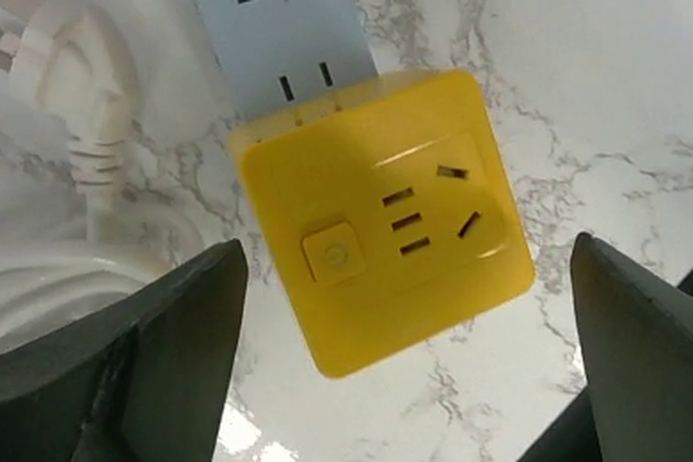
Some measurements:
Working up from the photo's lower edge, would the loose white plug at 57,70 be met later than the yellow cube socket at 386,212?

yes

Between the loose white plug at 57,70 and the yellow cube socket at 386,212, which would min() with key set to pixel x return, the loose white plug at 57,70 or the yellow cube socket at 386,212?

the loose white plug

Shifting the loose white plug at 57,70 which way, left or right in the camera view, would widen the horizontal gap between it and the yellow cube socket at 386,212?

left

